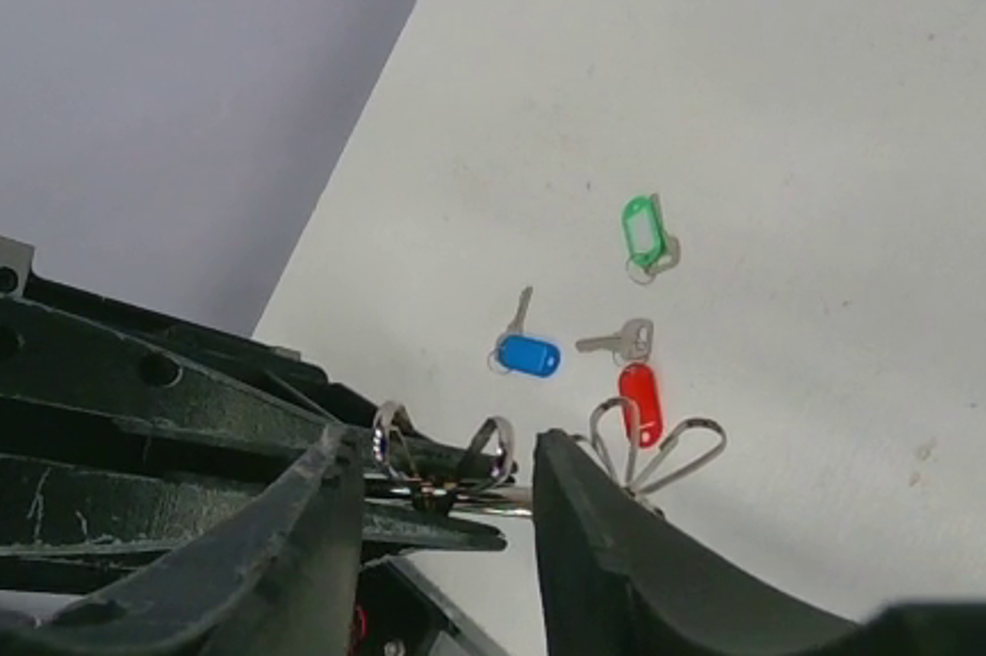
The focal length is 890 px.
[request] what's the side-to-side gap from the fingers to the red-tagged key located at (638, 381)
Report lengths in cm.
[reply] 10.3 centimeters right
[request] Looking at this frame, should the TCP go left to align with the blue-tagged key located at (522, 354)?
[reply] No
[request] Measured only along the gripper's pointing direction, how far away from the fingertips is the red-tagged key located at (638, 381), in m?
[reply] 0.219 meters
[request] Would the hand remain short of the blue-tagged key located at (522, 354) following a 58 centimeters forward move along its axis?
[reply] No
